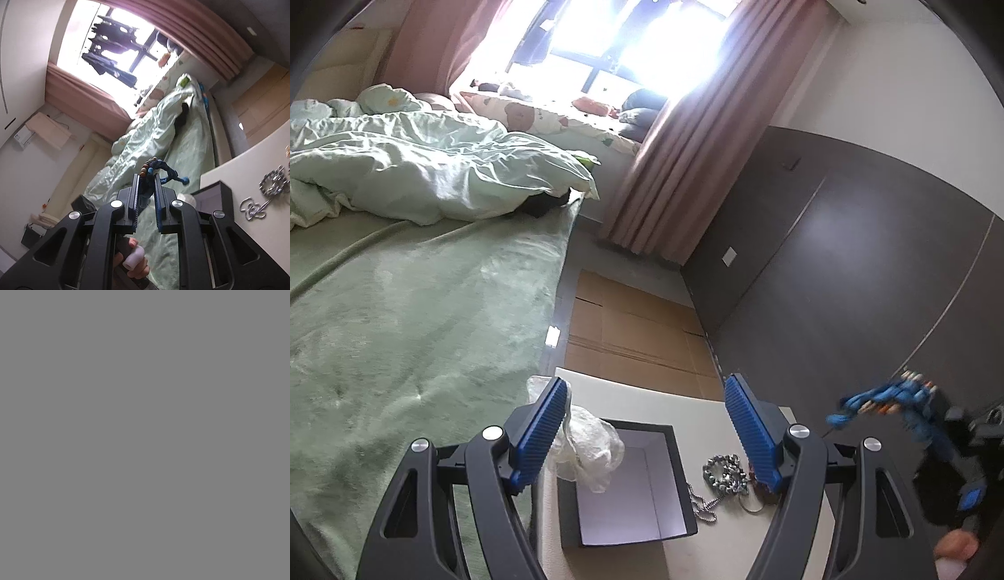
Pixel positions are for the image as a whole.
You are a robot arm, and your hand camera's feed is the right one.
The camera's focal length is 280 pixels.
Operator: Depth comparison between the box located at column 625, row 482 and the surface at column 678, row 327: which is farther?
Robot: surface at column 678, row 327
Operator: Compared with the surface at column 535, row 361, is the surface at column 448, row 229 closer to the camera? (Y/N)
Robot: N
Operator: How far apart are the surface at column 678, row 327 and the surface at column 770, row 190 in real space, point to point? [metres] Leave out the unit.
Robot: 0.856
